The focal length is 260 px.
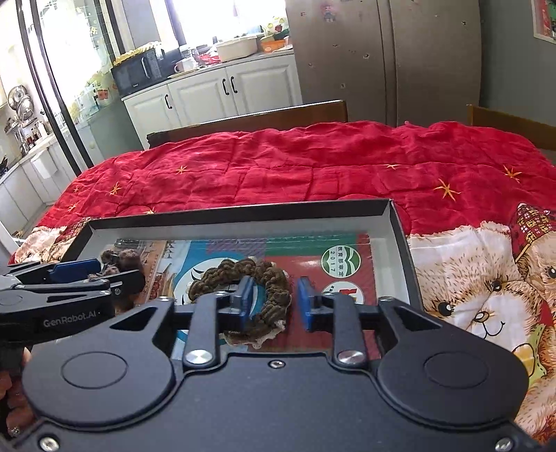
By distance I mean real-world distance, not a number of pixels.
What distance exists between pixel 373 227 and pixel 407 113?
3.664ft

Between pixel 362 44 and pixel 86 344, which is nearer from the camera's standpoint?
pixel 86 344

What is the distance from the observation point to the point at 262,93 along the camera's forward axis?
57.65 inches

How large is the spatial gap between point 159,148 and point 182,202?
19.9cm

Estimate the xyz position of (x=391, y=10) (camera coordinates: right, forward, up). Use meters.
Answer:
(0.484, 0.737, 0.870)

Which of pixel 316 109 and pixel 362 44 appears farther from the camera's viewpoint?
pixel 362 44

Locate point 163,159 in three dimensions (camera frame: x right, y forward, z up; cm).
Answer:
(-19.5, 41.1, 10.2)

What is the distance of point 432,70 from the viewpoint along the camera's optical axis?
862 mm

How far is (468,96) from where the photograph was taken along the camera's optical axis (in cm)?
88.3

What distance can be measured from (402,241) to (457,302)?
65mm

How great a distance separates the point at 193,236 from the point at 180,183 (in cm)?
12.9

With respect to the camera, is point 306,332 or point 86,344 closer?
point 86,344

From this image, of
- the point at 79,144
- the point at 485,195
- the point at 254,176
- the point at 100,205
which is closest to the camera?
the point at 485,195

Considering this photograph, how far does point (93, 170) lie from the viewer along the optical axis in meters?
0.48

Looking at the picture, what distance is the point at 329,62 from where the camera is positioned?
3.187 ft

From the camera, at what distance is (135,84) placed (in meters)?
1.52

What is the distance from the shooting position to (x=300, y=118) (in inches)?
18.13

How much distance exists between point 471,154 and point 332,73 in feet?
3.04

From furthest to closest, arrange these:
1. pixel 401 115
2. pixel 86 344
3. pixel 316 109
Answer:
pixel 401 115, pixel 316 109, pixel 86 344

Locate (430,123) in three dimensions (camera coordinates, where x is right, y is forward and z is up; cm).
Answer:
(74.4, 102.7, 45.5)

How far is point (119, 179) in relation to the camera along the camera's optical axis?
15.25 inches

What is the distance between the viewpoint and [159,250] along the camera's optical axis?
234mm

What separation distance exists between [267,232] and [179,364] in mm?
165
